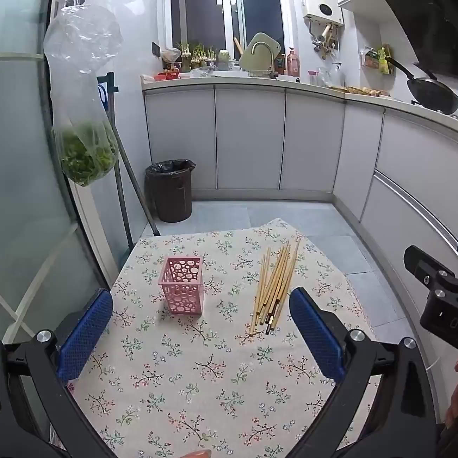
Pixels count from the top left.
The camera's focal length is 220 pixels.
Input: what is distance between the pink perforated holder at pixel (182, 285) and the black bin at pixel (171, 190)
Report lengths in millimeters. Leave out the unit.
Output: 796
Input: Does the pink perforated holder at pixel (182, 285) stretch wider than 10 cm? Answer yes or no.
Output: no
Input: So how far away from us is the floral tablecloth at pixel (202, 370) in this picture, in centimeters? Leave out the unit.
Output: 33
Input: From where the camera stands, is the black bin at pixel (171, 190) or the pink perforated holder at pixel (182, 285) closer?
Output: pink perforated holder
